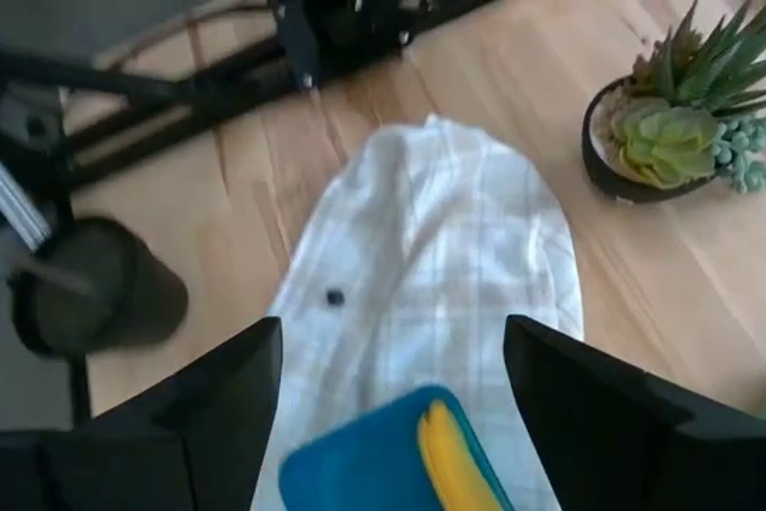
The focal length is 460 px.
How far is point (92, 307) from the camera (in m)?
0.36
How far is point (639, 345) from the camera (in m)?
0.35
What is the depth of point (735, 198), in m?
0.36
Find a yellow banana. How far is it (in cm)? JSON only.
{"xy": [464, 491], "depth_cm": 29.3}
